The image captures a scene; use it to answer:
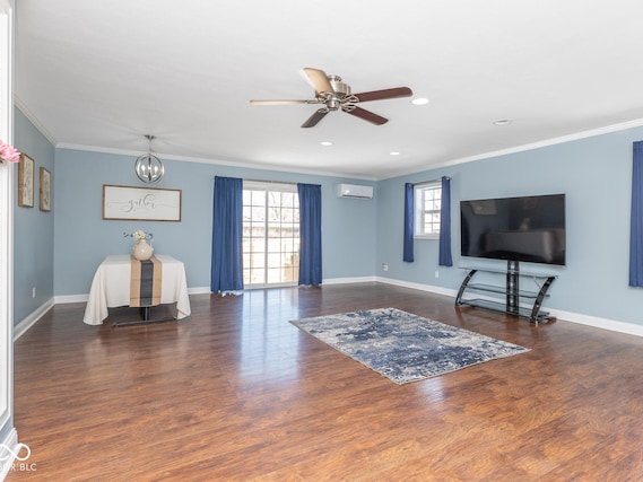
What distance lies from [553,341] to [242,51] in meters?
4.00

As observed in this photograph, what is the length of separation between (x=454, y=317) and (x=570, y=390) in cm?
227

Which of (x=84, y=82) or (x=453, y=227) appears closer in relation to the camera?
(x=84, y=82)

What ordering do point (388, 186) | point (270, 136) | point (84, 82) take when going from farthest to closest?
point (388, 186)
point (270, 136)
point (84, 82)

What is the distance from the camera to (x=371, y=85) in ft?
10.4

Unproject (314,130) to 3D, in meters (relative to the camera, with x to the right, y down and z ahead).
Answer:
(-0.08, -1.38, 4.67)

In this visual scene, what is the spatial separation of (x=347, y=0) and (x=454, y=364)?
281 centimetres

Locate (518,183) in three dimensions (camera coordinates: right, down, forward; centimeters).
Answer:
(289, -85, 541)

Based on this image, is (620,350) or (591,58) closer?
(591,58)

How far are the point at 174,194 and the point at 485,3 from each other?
562cm

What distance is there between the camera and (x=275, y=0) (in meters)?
2.09

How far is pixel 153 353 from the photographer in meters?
3.45

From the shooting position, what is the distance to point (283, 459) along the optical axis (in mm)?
1888

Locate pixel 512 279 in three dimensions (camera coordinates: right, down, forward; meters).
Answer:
(2.76, 0.55, 5.31)

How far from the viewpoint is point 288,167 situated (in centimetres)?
724

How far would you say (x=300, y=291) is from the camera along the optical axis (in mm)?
6911

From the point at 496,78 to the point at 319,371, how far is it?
2.81 metres

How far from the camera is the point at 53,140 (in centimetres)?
545

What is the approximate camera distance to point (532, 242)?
4894 mm

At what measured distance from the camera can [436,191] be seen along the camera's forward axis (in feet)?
23.2

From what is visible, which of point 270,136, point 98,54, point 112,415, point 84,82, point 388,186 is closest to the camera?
point 112,415

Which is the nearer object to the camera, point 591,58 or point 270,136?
point 591,58

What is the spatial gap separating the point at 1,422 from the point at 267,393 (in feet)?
4.61
